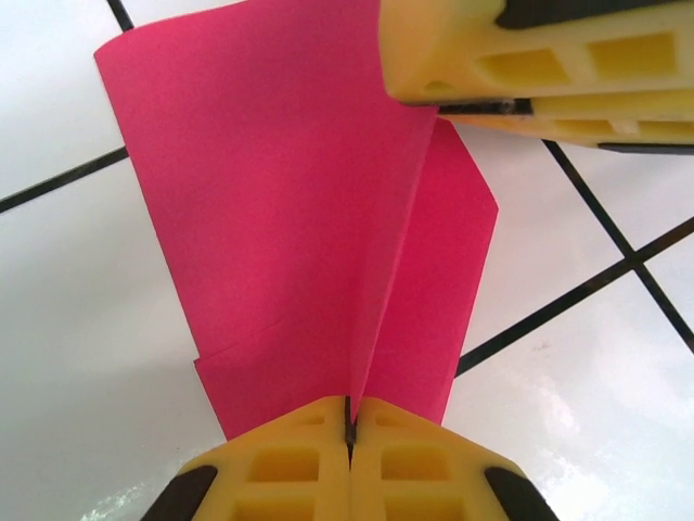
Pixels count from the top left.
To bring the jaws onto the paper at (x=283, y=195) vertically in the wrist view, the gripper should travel 35 millimetres up.
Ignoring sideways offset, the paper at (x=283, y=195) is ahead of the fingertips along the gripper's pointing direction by 51 millimetres.
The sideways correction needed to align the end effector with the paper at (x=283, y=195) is 19 millimetres to the left.
